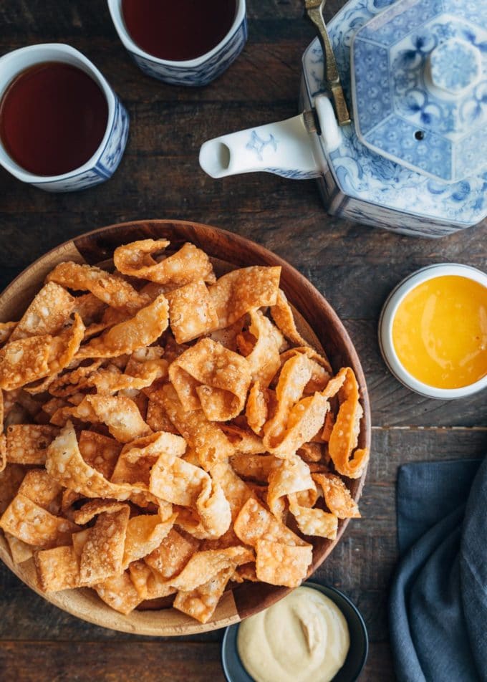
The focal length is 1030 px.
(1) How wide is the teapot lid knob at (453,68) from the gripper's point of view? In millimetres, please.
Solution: approximately 28 mm
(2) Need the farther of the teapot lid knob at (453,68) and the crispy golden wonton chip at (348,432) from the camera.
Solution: the crispy golden wonton chip
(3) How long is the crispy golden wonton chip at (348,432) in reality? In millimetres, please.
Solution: approximately 60 mm
